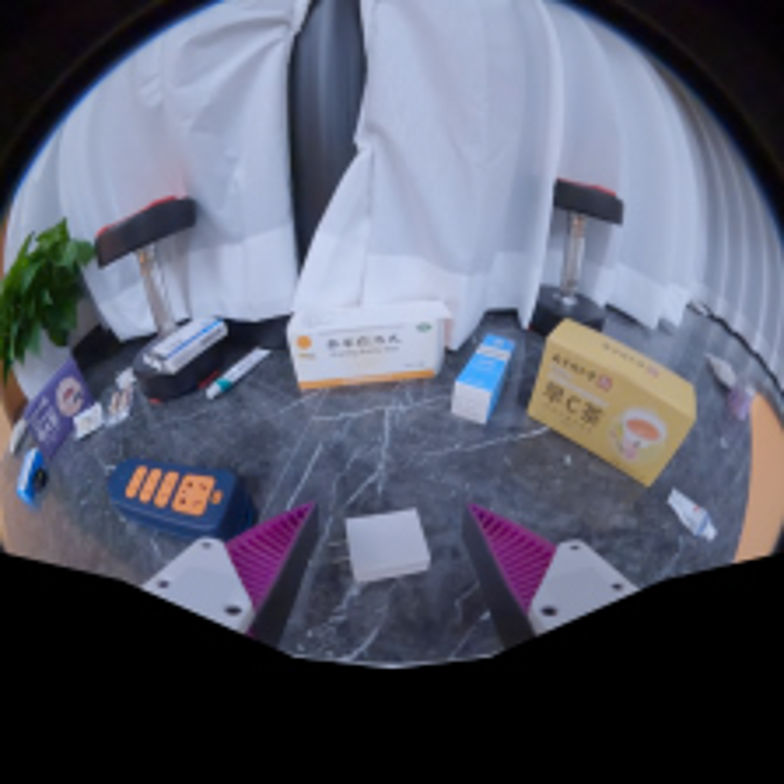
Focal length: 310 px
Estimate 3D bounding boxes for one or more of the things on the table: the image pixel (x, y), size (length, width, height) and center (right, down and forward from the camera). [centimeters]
1. white square box: [383, 547]; [5.3, 4.3, 2.5]; [-0.3, 11.1, 19.5] cm

